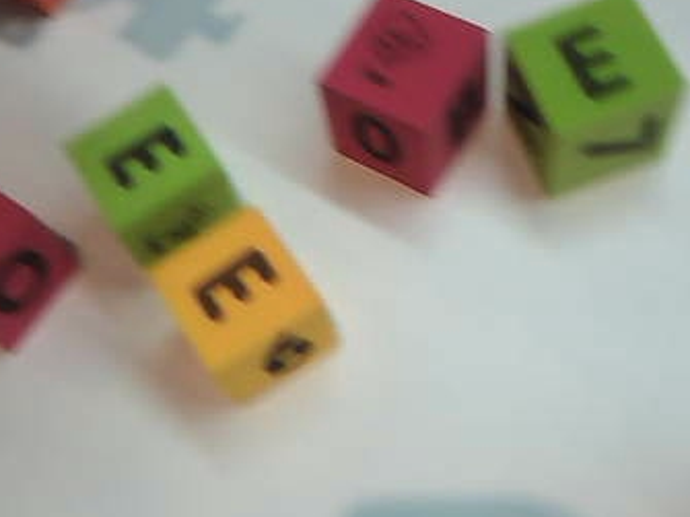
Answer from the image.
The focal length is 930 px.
If the image is split into two equal columns numbered 0 and 1 from the right, which holds the yellow cube at (237,291), column 0 or column 1? -> Column 1
Would cropping away the left half of this picture keep the lime-green block at (147,165) in view? -> No
If the image is covered over from the top downward, is the lime-green block at (147,165) hidden before the yellow cube at (237,291)? -> Yes
